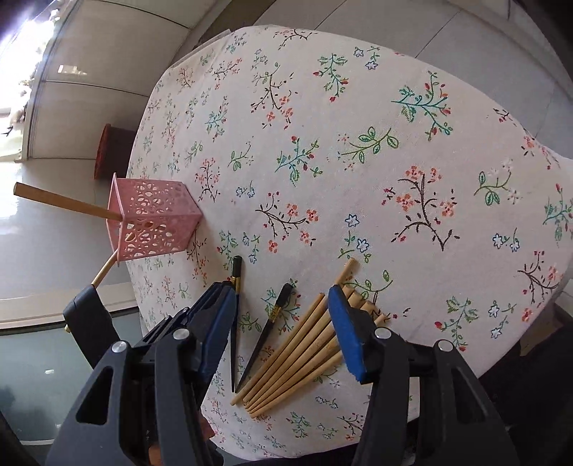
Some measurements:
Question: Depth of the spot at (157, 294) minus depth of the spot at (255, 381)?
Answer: Estimated 14 centimetres.

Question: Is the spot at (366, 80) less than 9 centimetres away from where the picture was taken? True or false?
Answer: false

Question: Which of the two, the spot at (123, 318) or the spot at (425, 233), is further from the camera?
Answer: The spot at (123, 318) sits farther back.

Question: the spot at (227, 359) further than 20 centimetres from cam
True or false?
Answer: true

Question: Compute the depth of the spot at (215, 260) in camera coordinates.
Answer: Roughly 24 centimetres.

